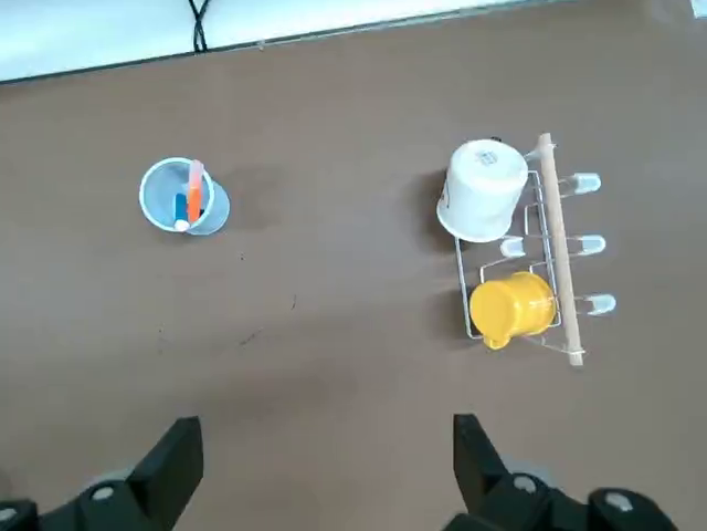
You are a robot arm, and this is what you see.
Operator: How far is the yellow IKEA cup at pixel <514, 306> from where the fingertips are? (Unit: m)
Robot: 0.356 m.
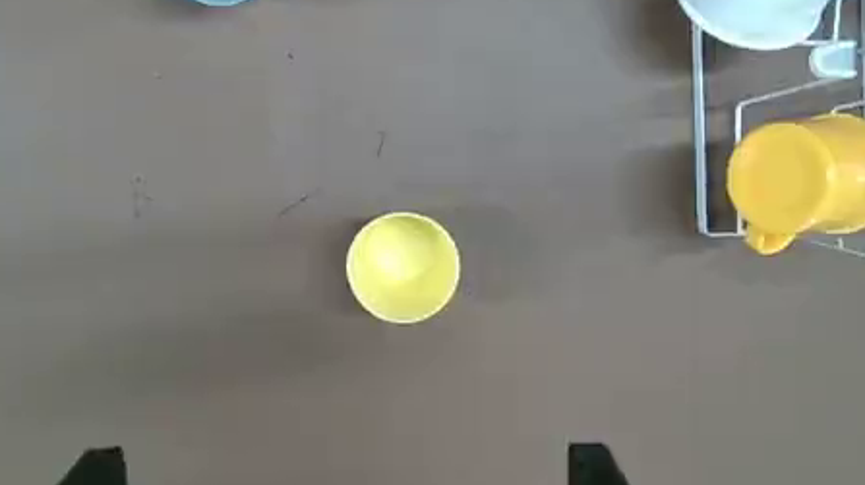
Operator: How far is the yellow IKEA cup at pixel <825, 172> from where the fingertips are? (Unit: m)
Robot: 0.367 m.
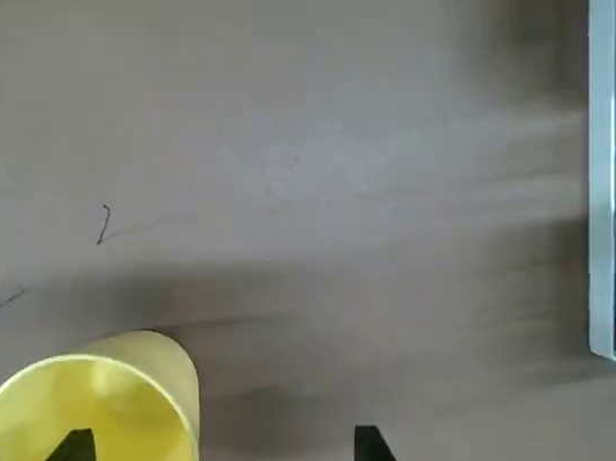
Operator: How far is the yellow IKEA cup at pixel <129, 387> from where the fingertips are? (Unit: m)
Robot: 0.088 m.
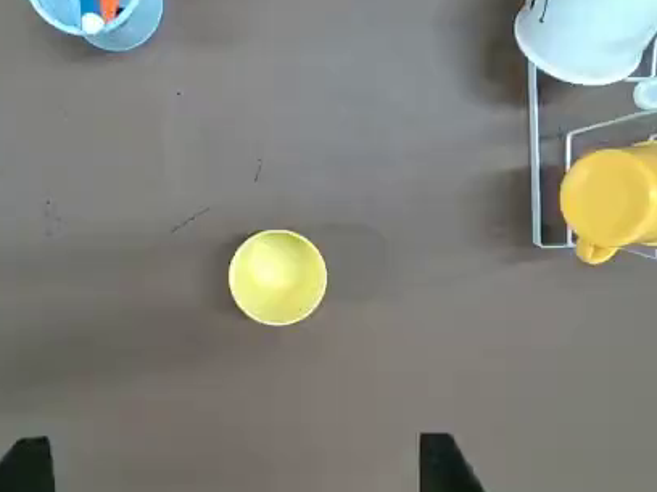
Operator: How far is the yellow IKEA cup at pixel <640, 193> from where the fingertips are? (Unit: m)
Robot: 0.349 m.
